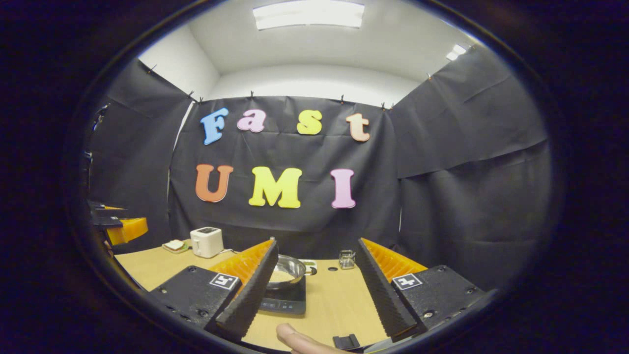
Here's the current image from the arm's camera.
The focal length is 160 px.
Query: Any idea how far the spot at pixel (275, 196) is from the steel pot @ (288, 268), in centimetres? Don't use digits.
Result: Fifty-nine centimetres.
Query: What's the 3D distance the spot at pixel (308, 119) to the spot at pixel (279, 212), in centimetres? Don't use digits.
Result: Eighty-six centimetres.
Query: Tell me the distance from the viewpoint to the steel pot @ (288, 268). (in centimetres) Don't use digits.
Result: Fifty-seven centimetres.
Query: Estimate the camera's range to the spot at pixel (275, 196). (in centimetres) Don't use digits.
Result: One hundred five centimetres.
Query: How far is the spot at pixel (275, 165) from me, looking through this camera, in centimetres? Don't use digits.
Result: One hundred ten centimetres.
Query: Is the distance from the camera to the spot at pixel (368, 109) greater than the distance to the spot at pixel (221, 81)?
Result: No.
